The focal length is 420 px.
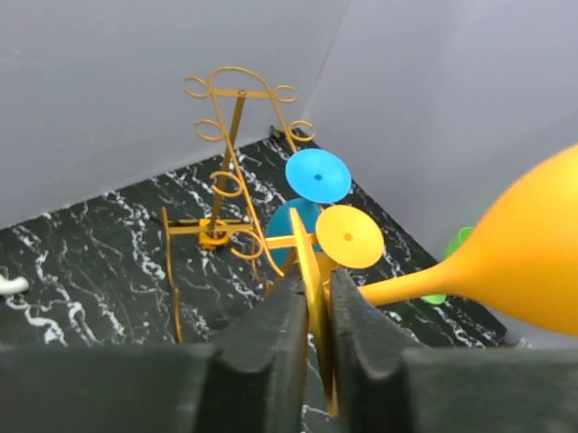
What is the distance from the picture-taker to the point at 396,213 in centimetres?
99.2

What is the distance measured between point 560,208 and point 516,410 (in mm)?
124

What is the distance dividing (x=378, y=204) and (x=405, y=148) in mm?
165

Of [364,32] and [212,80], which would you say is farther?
[364,32]

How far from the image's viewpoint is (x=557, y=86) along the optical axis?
26.06 inches

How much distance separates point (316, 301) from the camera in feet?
0.387

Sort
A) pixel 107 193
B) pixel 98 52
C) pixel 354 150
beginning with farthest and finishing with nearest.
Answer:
1. pixel 354 150
2. pixel 107 193
3. pixel 98 52

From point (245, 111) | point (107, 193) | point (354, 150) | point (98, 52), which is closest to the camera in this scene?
point (98, 52)

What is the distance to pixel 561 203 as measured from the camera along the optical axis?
12.9 cm

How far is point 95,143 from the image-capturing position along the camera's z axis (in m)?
0.699

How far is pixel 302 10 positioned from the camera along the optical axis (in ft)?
2.628

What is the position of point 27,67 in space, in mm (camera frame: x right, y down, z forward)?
(-317, -181, 542)

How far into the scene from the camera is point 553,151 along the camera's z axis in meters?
0.702

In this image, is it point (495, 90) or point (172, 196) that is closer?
point (495, 90)

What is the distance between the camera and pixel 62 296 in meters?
0.645

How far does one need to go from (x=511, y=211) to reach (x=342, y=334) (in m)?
0.090

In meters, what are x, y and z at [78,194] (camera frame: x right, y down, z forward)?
(-0.357, -0.037, 0.750)

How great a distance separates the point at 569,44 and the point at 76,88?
0.739 m

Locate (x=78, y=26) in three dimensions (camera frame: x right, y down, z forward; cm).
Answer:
(-25.9, -23.5, 54.7)

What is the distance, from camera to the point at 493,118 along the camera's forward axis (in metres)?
0.754

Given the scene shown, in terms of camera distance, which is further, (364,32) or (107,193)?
(364,32)

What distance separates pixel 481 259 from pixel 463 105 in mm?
727

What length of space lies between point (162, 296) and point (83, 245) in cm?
15.4
